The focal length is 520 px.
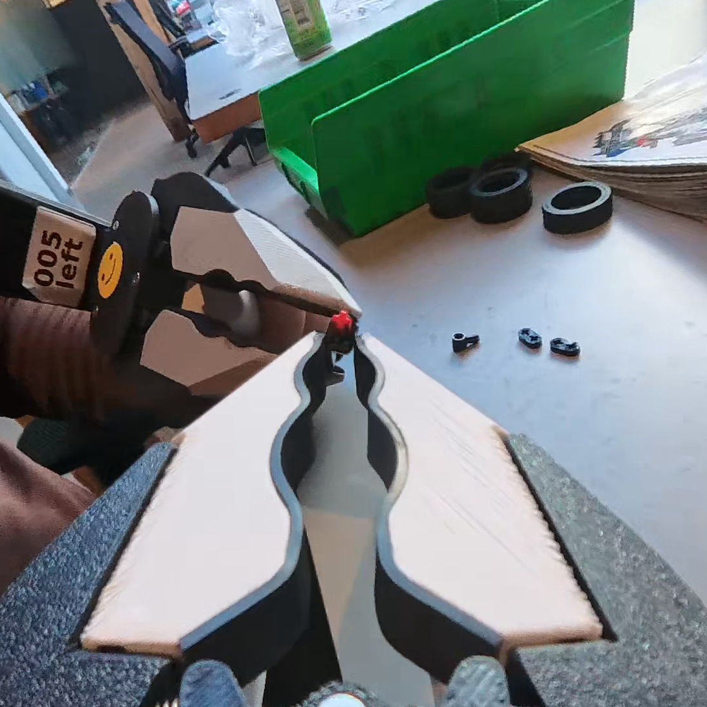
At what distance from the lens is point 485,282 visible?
0.345 m

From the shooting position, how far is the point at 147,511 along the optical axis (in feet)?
0.258

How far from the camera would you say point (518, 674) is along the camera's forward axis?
5.9 cm

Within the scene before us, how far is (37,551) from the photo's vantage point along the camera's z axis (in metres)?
0.235

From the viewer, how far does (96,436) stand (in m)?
0.402

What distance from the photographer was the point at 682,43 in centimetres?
53.0

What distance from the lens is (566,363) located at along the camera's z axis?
0.266 m

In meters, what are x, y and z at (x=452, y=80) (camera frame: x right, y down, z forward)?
(0.073, -0.200, 0.409)

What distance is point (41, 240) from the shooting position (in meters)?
0.223

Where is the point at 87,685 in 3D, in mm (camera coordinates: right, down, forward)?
(-30, 38, 55)

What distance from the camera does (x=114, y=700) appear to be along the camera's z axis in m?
0.054
